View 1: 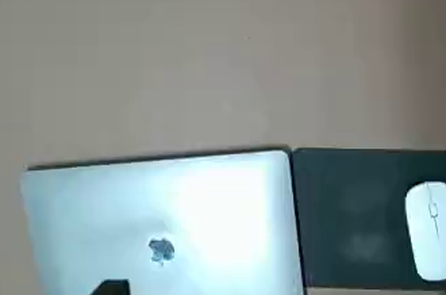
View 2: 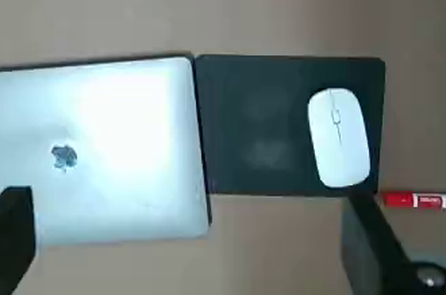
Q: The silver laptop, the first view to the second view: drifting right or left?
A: left
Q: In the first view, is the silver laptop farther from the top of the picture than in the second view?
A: yes
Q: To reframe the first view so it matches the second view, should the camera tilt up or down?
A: down
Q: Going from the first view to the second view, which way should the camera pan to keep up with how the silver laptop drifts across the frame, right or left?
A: left
